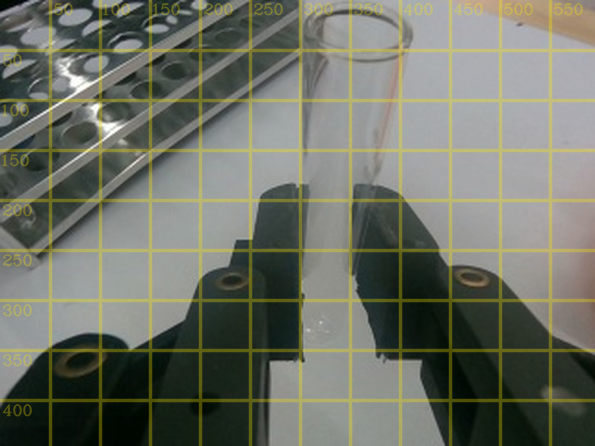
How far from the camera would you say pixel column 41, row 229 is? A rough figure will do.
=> 215 mm
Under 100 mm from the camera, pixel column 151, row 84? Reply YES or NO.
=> NO
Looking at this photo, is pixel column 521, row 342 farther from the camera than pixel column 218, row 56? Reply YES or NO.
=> NO
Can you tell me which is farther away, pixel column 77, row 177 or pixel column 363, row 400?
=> pixel column 77, row 177
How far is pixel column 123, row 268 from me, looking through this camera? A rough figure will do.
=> 215 mm
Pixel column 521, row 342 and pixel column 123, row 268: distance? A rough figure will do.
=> 201 mm
